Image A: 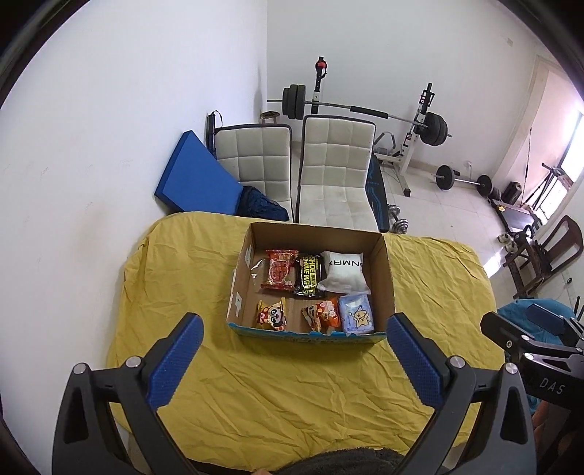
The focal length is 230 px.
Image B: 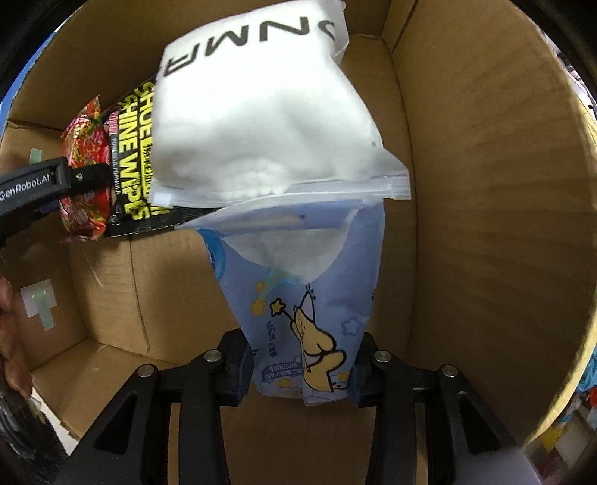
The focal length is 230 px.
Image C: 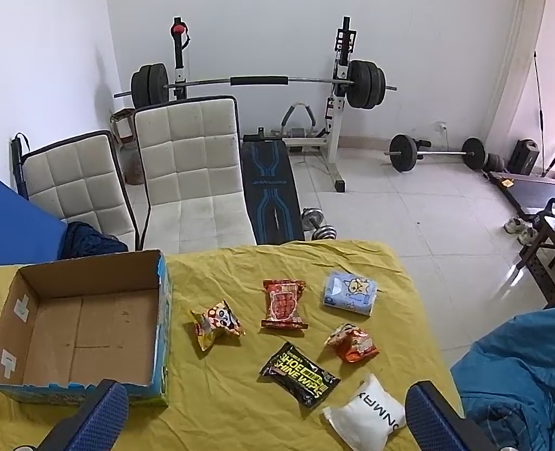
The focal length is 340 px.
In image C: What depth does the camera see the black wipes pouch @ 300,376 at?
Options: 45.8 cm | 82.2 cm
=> 45.8 cm
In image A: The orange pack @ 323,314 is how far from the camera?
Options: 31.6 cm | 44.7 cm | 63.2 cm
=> 44.7 cm
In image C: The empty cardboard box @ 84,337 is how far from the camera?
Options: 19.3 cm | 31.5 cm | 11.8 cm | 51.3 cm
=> 51.3 cm
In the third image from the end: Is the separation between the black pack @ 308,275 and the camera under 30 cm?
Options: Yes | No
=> No
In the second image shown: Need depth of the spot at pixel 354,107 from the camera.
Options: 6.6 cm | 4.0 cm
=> 6.6 cm
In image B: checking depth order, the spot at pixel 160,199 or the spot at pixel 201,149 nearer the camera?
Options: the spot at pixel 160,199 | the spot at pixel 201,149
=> the spot at pixel 201,149
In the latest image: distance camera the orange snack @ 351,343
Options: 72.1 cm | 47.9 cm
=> 47.9 cm
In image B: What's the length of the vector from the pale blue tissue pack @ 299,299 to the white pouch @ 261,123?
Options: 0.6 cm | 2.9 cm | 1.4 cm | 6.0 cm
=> 6.0 cm
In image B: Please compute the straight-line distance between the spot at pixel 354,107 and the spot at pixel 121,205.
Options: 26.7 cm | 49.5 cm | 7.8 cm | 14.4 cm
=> 14.4 cm
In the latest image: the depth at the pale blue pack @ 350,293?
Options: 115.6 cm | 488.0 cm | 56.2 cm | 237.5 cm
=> 56.2 cm
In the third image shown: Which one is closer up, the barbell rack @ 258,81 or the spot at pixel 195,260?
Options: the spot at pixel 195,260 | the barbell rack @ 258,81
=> the spot at pixel 195,260
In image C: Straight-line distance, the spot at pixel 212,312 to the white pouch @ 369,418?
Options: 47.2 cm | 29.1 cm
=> 29.1 cm
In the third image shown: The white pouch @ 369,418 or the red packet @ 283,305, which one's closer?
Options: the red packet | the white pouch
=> the white pouch
